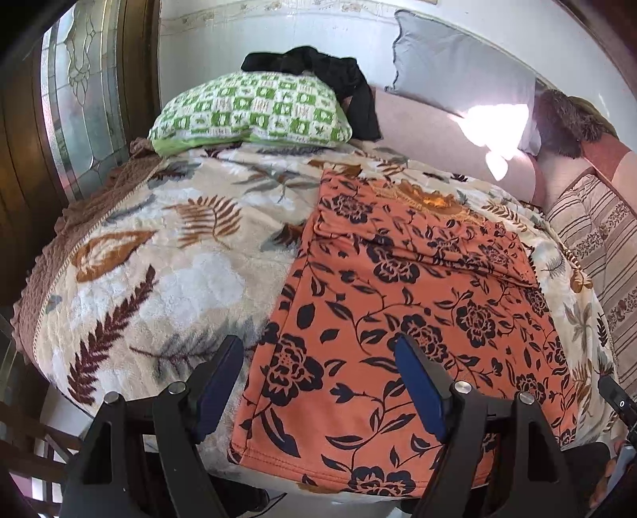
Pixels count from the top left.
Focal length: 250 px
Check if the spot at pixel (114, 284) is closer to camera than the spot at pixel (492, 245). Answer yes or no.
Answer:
yes
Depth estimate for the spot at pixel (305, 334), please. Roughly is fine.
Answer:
about 24 cm
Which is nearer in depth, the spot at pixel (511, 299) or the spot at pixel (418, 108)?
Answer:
the spot at pixel (511, 299)
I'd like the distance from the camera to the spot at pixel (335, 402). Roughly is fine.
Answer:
about 20 cm
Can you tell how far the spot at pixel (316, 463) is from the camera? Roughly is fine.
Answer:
about 16 cm
